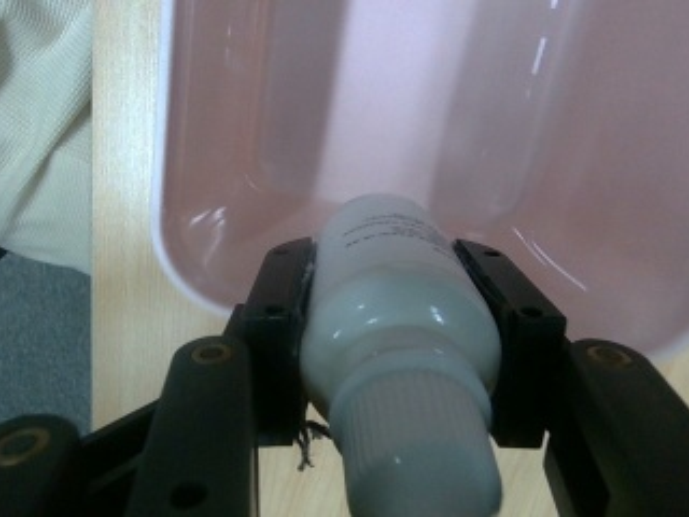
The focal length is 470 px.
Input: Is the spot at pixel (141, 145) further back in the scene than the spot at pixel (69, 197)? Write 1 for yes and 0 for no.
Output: 0
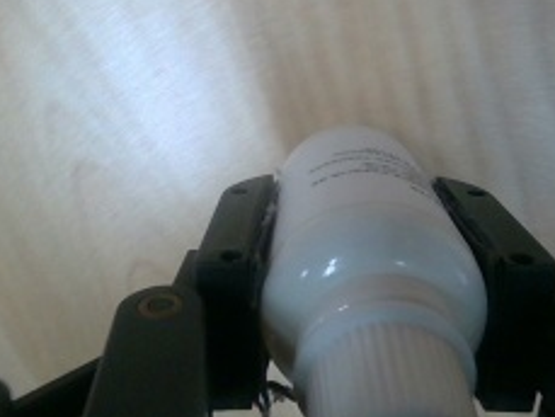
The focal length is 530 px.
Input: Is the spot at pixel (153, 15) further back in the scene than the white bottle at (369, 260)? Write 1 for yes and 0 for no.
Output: 1
